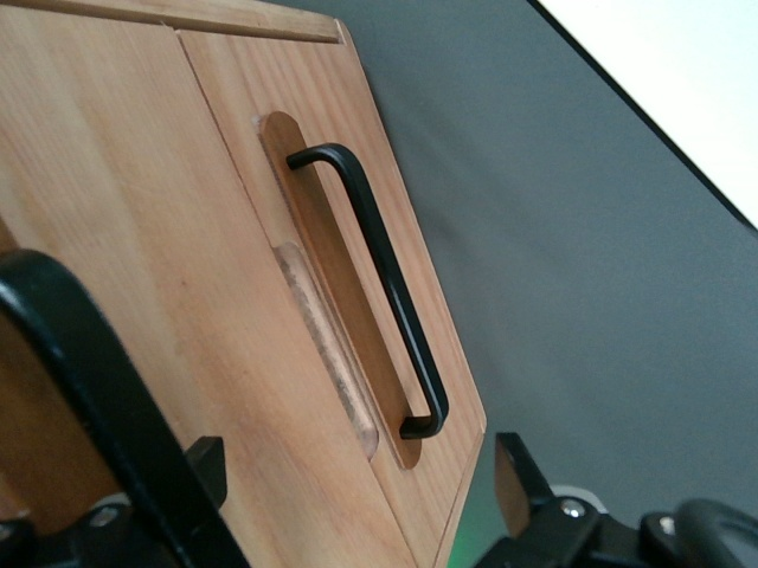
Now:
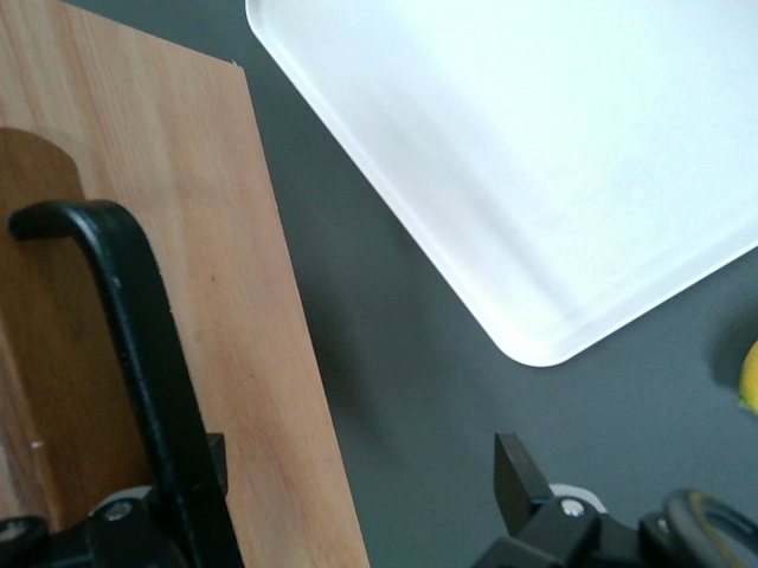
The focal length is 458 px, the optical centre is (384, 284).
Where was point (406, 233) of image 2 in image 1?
[612, 98]
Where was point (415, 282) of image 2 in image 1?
[621, 162]
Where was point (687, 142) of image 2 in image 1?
out of view
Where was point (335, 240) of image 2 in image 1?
[501, 123]
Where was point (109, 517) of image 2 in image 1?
on the gripper
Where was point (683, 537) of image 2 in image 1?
on the gripper
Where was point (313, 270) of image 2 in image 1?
[468, 167]
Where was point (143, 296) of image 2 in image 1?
on the gripper
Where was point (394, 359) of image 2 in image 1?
[585, 263]
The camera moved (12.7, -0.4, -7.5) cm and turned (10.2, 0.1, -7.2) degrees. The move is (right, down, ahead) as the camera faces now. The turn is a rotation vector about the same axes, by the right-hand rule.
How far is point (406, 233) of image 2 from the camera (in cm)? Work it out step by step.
In image 1: (612, 98)
Lens distortion: small
With the camera's turn undone = (612, 98) rotated by (-10.2, -0.1, 7.2) degrees = (616, 215)
Shift in x = 616 − 406 = 210 px
Pixels from centre = 616 − 384 = 232 px
Depth = (focal length × move right − pixels from centre × move ahead) / shift = (458 × 12.7 − 232 × (-7.5)) / 210 = (5816.6 − (-1740)) / 210 = 7556.6 / 210 = 36.0 cm
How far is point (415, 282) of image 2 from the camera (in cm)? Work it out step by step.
In image 1: (621, 162)
Lens distortion: small
With the camera's turn undone = (621, 162) rotated by (-10.2, -0.1, 7.2) degrees = (622, 276)
Shift in x = 622 − 415 = 207 px
Pixels from centre = 622 − 384 = 238 px
Depth = (focal length × move right − pixels from centre × move ahead) / shift = (458 × 12.7 − 238 × (-7.5)) / 207 = (5816.6 − (-1785)) / 207 = 7601.6 / 207 = 36.7 cm
